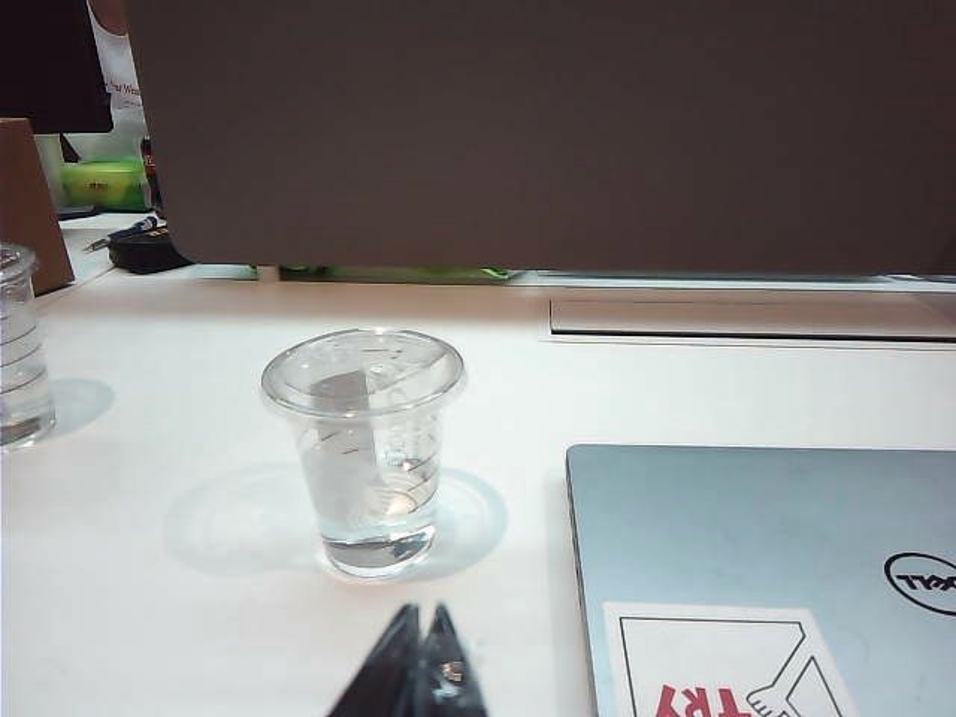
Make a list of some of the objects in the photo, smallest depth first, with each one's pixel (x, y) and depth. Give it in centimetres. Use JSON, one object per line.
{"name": "clear plastic cup", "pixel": [363, 407], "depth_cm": 29.9}
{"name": "silver laptop", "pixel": [861, 542], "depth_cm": 33.5}
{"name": "clear plastic cup", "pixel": [27, 413], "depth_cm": 44.6}
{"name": "black monitor", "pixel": [635, 136], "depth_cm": 65.8}
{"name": "brown cardboard box", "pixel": [27, 212], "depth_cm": 68.1}
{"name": "black monitor", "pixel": [51, 76], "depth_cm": 80.1}
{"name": "green container", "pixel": [106, 184], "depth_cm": 105.1}

